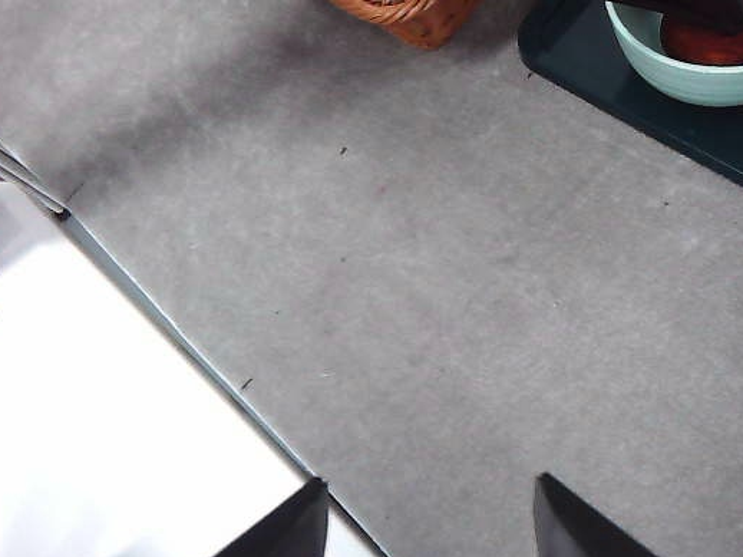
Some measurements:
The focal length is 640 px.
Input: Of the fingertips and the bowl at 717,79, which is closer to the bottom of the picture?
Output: The fingertips
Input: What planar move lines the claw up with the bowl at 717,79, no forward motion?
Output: Right by 0.128 m; up by 0.077 m
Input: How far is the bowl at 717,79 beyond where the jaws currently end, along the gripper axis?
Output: 0.207 m
